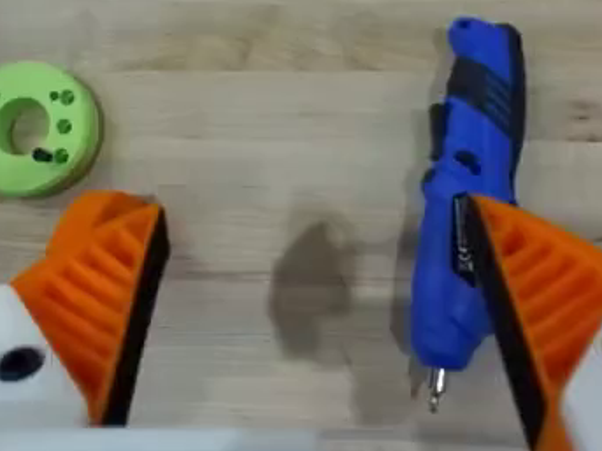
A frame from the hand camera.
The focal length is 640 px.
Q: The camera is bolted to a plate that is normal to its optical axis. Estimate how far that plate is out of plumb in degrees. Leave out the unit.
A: 83
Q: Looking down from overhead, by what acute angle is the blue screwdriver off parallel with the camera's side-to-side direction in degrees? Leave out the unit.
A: 82
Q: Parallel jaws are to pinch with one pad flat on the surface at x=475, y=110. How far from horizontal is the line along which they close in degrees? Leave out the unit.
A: 79
